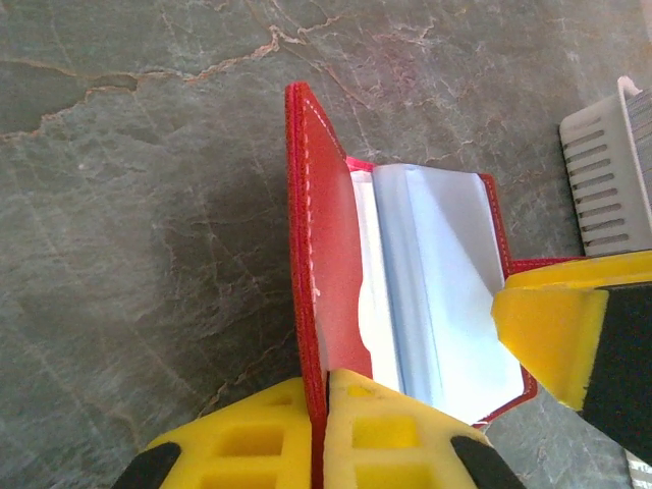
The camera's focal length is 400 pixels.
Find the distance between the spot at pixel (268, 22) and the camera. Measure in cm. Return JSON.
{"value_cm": 13.3}
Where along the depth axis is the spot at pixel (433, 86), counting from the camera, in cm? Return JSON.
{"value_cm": 18.9}
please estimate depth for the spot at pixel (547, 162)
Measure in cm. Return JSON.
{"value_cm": 25.7}
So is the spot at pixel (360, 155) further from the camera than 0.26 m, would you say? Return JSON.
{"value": false}
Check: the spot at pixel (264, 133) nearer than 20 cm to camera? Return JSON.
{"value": true}
